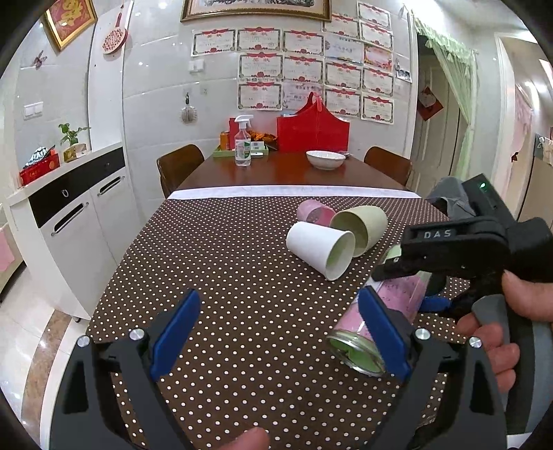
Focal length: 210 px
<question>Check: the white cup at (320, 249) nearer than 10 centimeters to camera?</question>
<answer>no</answer>
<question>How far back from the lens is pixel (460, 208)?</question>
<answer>62.7 centimeters</answer>
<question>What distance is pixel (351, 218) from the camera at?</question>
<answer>34.4 centimeters</answer>
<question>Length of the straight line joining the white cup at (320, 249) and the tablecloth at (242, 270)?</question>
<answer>12.0 centimeters</answer>
